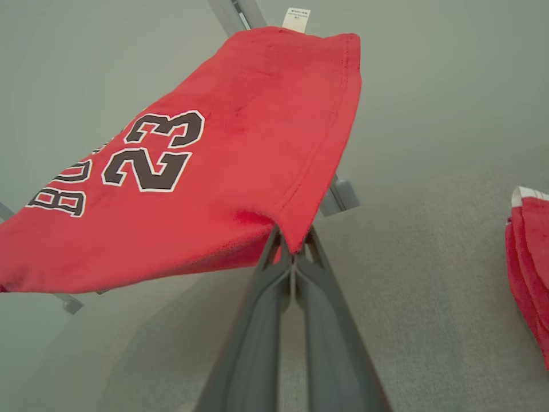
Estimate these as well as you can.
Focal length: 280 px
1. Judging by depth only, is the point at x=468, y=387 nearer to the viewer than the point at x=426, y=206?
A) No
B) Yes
B
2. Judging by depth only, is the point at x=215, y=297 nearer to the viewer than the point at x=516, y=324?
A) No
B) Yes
A
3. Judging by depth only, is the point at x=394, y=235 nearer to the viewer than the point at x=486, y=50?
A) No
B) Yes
B
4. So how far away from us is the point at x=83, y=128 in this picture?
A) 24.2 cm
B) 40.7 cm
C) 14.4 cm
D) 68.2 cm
D
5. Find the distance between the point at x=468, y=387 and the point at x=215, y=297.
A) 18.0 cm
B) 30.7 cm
B
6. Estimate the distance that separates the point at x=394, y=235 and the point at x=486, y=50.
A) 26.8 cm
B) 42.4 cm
B
